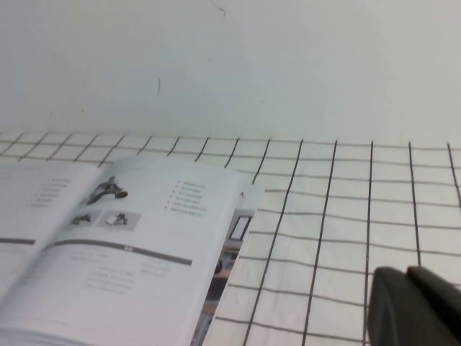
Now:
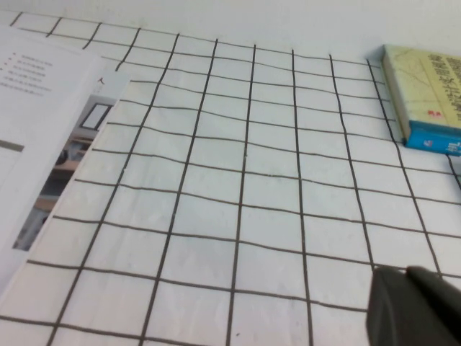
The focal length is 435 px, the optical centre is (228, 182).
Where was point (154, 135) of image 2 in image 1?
[286, 240]
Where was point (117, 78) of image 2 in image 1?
[254, 190]
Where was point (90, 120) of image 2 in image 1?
[236, 232]
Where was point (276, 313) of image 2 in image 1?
out of view
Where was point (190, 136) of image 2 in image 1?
[317, 240]
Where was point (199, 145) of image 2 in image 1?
[325, 248]
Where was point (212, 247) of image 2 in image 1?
out of view
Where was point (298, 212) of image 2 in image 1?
hidden
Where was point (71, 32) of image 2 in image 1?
[217, 151]
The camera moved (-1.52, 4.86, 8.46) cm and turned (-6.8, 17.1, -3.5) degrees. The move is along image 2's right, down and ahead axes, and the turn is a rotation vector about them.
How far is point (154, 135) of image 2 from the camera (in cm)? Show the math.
In image 1: (286, 240)
Lens distortion: small
Without the rotation = (286, 240) rotated by (6.8, -17.1, 3.5) degrees = (153, 187)
Parallax in y = 187 − 135 = 52 px
Pixels from centre = 187 − 182 = 5 px
Depth = (focal length × move down − pixels from centre × move ahead) / parallax = (435 × 4.86 − 5 × 8.46) / 52 = (2114.1 − 42.3) / 52 = 2071.8 / 52 = 39.8 cm
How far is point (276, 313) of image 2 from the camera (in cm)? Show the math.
In image 1: out of view, so can't triangulate
Estimated depth ≈ 27.6 cm
